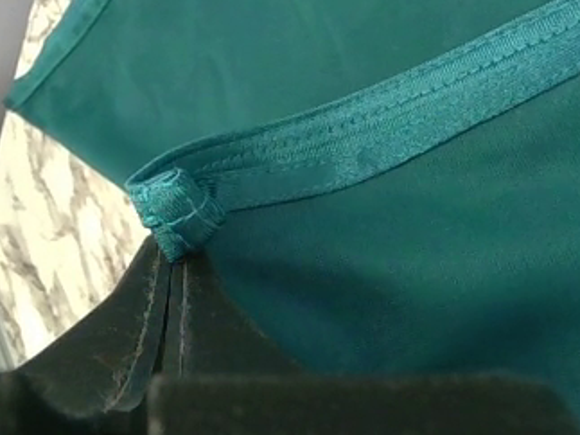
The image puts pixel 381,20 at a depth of 187 millimetres.
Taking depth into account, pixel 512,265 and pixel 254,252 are 80 millimetres apart.
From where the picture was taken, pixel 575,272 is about 155 millimetres away.
